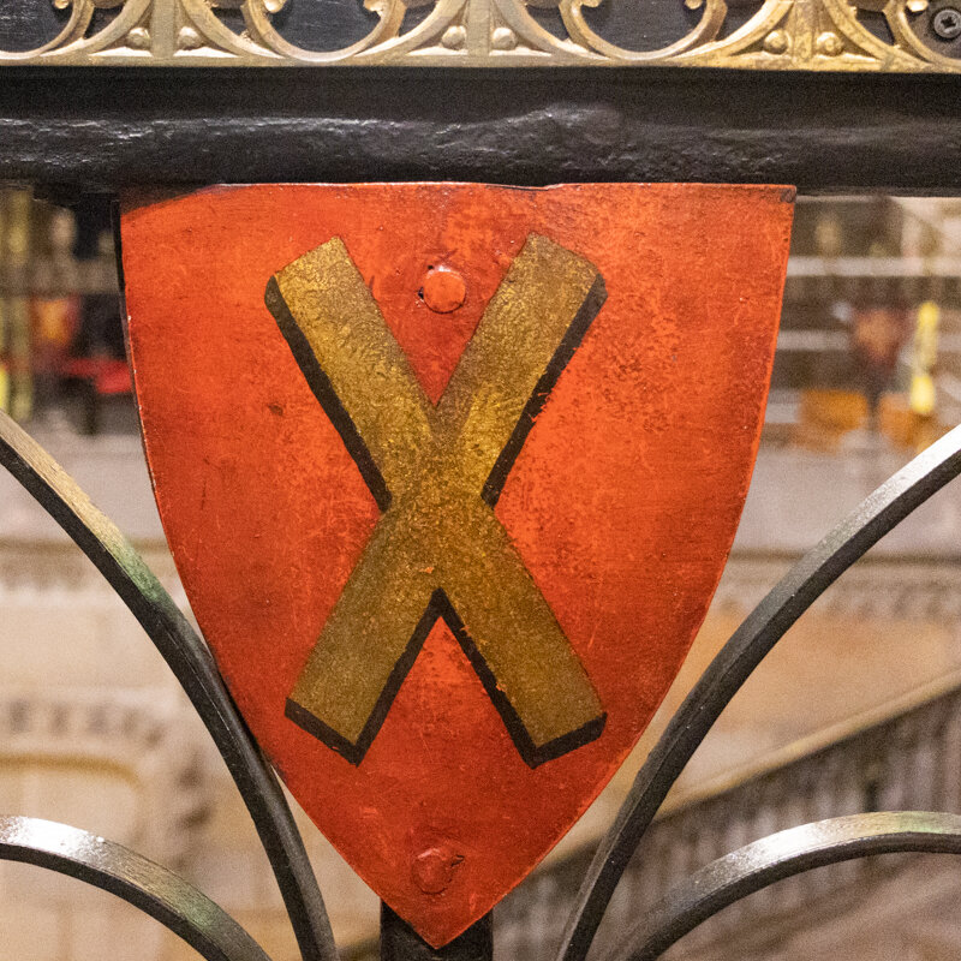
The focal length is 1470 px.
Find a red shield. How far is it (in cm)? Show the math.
Pixel: (449, 484)
Edges: (416, 929), (478, 190)
Size in the image = sqrt((478 - 416)^2 + (929 - 190)^2) = 742 px
Real size ≈ 20.0 cm
Distance from the camera = focal length * real size / size in the image = 1470 * 20.0 / 742 = 39.6 cm
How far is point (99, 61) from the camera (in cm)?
38.5
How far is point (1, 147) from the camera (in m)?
0.397
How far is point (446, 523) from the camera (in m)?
0.395
